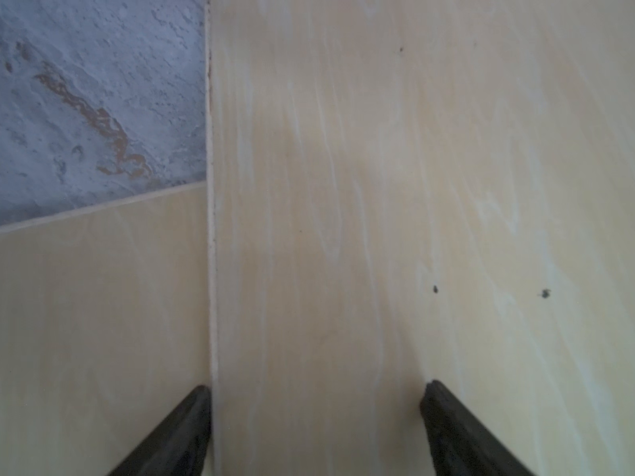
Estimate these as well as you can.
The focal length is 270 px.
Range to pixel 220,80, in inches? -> Pixel 220,80 has a depth from the camera of 4.6 in.
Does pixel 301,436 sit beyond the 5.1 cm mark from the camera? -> yep
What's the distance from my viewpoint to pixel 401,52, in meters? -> In camera coordinates, pixel 401,52 has a depth of 0.124 m.
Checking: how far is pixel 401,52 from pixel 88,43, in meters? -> Straight-line distance, pixel 401,52 to pixel 88,43: 0.147 m.
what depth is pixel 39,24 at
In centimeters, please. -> The camera sees pixel 39,24 at a depth of 12.5 cm.
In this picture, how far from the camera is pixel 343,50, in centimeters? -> From the viewpoint of this photo, pixel 343,50 is 12.3 cm away.
